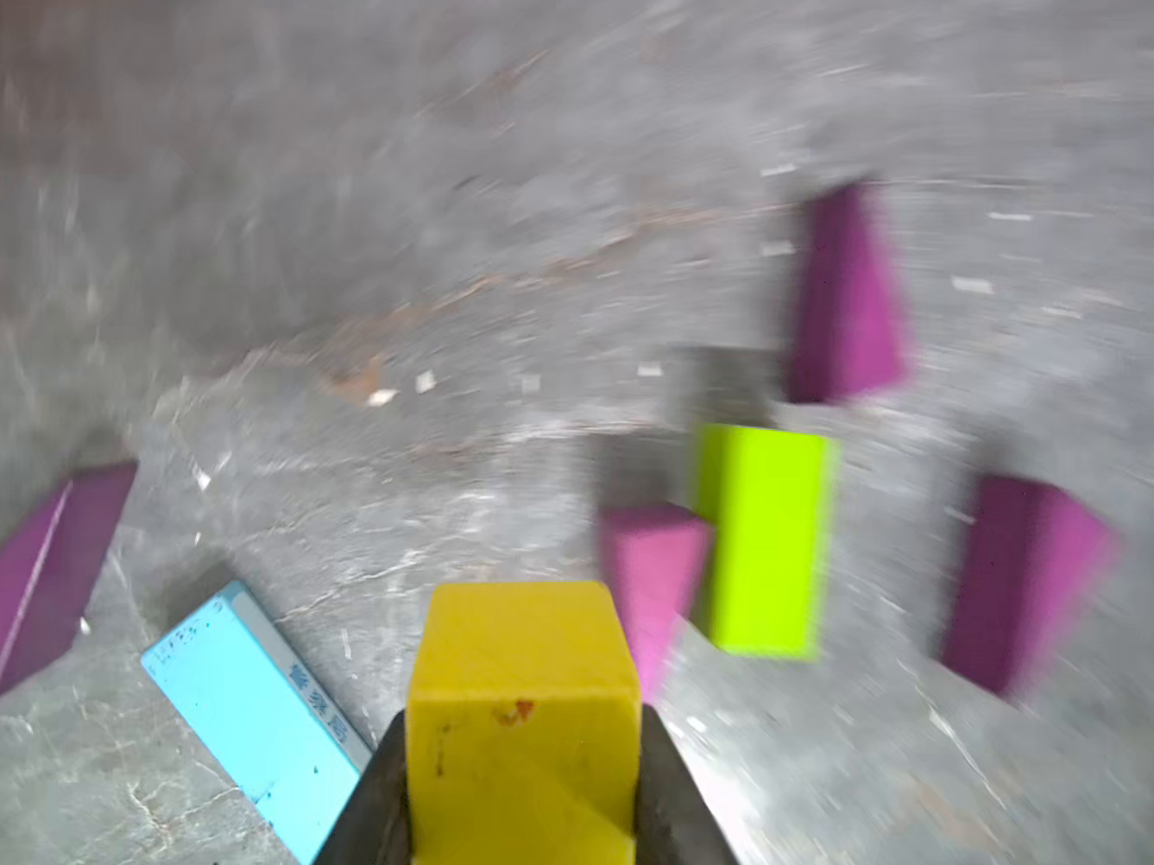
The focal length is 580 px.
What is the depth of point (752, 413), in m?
0.19
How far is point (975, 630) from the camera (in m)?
0.19
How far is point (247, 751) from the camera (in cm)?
16.4
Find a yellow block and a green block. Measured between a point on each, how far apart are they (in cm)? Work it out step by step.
Yellow block: pixel (525, 704), depth ≈ 7.2 cm
Green block: pixel (766, 470), depth ≈ 16.3 cm
Difference in the image plane ≈ 7.1 cm
Depth difference = 16.3 - 7.2 = 9.1 cm
Straight-line distance = √(difference in the image plane² + depth difference²) = √(7.1² + 9.1²) = 11.5 cm
